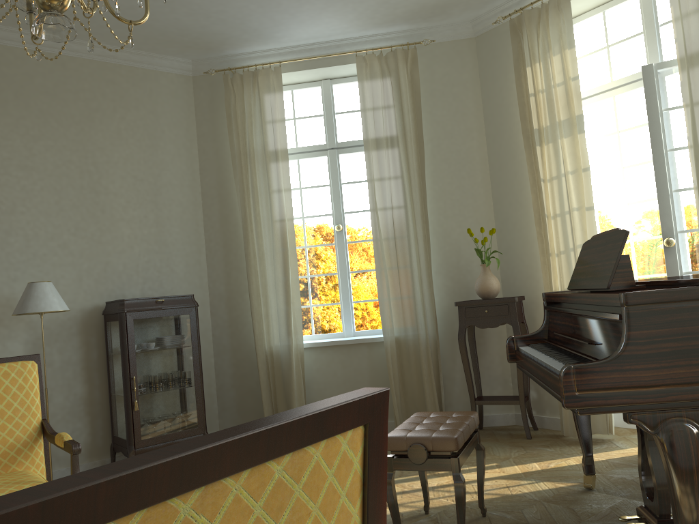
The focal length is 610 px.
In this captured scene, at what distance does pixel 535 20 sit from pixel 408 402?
3.33m

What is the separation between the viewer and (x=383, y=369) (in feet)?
17.9

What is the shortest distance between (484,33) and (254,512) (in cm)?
544

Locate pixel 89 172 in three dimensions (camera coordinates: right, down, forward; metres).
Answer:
(-2.21, -0.76, 5.14)

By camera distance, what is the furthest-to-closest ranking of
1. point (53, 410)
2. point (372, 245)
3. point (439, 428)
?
point (372, 245), point (53, 410), point (439, 428)

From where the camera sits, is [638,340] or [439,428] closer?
[638,340]

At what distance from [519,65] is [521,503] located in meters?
3.37

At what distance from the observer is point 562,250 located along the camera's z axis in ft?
15.3

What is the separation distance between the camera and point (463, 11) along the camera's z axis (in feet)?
17.1

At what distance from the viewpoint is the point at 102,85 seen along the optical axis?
208 inches

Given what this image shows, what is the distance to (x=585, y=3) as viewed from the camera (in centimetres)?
482

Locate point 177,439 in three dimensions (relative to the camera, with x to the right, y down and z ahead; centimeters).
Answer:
(-137, 142, 482)

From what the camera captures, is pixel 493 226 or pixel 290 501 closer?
pixel 290 501

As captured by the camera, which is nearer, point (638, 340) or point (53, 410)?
point (638, 340)

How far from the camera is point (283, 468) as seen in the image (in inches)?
28.7

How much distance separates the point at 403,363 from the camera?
5.34 meters

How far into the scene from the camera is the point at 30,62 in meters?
4.94

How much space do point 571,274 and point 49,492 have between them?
4583mm

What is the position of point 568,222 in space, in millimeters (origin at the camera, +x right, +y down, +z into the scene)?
(1679, -306, 4645)

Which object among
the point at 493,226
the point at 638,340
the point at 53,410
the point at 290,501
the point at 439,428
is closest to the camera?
the point at 290,501

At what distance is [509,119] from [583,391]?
139 inches

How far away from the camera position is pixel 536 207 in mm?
4863

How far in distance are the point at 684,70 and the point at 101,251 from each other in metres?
4.60
